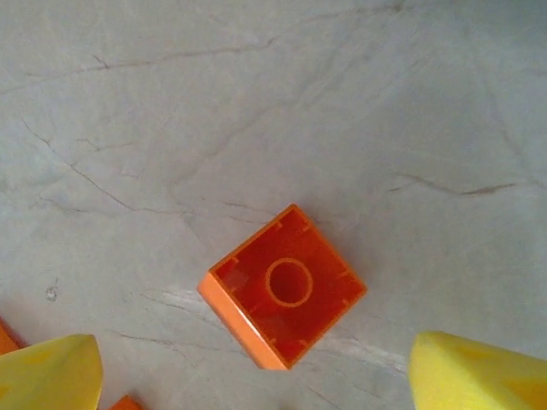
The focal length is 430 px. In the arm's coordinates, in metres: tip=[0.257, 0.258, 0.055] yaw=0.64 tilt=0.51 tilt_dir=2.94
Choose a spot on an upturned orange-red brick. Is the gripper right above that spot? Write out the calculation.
Upturned orange-red brick: pixel (281, 285)
Where the gripper would land: (277, 325)
Error right in the image: about -0.001 m
Error up in the image: about 0.008 m
Image right, in the arm's axes = (cos(yaw), sin(yaw)) = (cos(0.64), sin(0.64)) = (0.802, 0.597)
Image up, in the arm's axes = (-sin(yaw), cos(yaw)) = (-0.597, 0.802)
Move = error right * image right + error up * image up = -0.001 * (0.802, 0.597) + 0.008 * (-0.597, 0.802) = (-0.006, 0.006) m
New position = tip + move = (0.257, 0.258) + (-0.006, 0.006) = (0.251, 0.264) m
Length of the move = sqrt((-0.006)^2 + 0.006^2) = 0.008 m
Lined up (within 0.02 m)? 0.008 < 0.02, so yes
